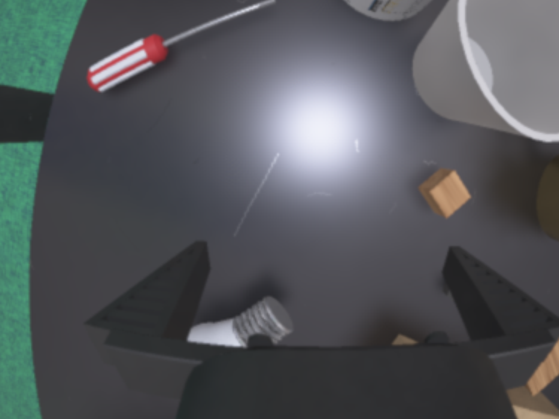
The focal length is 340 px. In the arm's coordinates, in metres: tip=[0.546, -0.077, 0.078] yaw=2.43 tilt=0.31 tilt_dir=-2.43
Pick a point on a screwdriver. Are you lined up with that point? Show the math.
Screwdriver: pixel (148, 52)
Going straight down, the gripper lands at: (311, 209)
Offset right in the picture ≈ -0.095 m
Offset up in the picture ≈ 0.089 m
Picture right, in the arm's axes = (cos(yaw), sin(yaw)) = (cos(2.43), sin(2.43)) = (-0.757, 0.653)
Picture up, in the arm's axes = (-sin(yaw), cos(yaw)) = (-0.653, -0.757)
Move = offset right × picture right + offset up × picture up = -0.095 × (-0.757, 0.653) + 0.089 × (-0.653, -0.757) = (0.014, -0.129) m
New position = tip + move = (0.546, -0.077) + (0.014, -0.129) = (0.560, -0.206) m
Distance to move = √(0.014² + (-0.129)²) = 0.130 m
Lined up (within 0.02 m)? 0.130 ≥ 0.02, so no
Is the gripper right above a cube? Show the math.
Cube: pixel (444, 191)
Going straight down, the gripper lands at: (311, 209)
Offset right in the picture ≈ 0.075 m
Offset up in the picture ≈ 0.014 m
Picture right, in the arm's axes = (cos(yaw), sin(yaw)) = (cos(2.43), sin(2.43)) = (-0.757, 0.653)
Picture up, in the arm's axes = (-sin(yaw), cos(yaw)) = (-0.653, -0.757)
Move = offset right × picture right + offset up × picture up = 0.075 × (-0.757, 0.653) + 0.014 × (-0.653, -0.757) = (-0.066, 0.038) m
New position = tip + move = (0.546, -0.077) + (-0.066, 0.038) = (0.480, -0.039) m
Distance to move = √((-0.066)² + 0.038²) = 0.076 m
Lined up (within 0.02 m)? 0.076 ≥ 0.02, so no
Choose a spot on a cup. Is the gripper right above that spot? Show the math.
Cup: pixel (512, 52)
Going straight down, the gripper lands at: (311, 209)
Offset right in the picture ≈ 0.117 m
Offset up in the picture ≈ 0.101 m
Picture right, in the arm's axes = (cos(yaw), sin(yaw)) = (cos(2.43), sin(2.43)) = (-0.757, 0.653)
Picture up, in the arm's axes = (-sin(yaw), cos(yaw)) = (-0.653, -0.757)
Move = offset right × picture right + offset up × picture up = 0.117 × (-0.757, 0.653) + 0.101 × (-0.653, -0.757) = (-0.155, 0.000) m
New position = tip + move = (0.546, -0.077) + (-0.155, 0.000) = (0.391, -0.077) m
Distance to move = √((-0.155)² + 0.000²) = 0.155 m
Lined up (within 0.02 m)? 0.155 ≥ 0.02, so no
